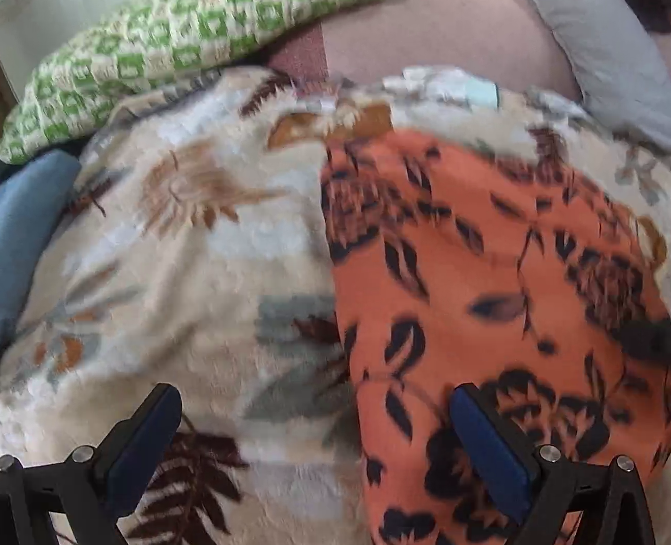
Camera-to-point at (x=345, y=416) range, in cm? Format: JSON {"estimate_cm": 15.3}
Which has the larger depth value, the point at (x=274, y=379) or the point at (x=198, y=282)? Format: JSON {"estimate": "point at (x=198, y=282)"}
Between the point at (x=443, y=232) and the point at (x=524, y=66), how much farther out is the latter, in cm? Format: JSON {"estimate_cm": 22.5}
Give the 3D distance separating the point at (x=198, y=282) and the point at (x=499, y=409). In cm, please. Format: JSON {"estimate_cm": 19.7}
